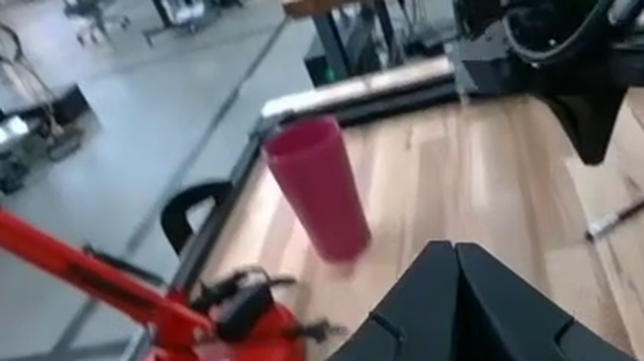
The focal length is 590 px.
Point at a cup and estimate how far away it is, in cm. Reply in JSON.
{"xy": [307, 155], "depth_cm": 52.8}
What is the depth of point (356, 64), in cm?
215.3
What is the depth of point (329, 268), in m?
0.590
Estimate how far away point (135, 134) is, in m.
3.673
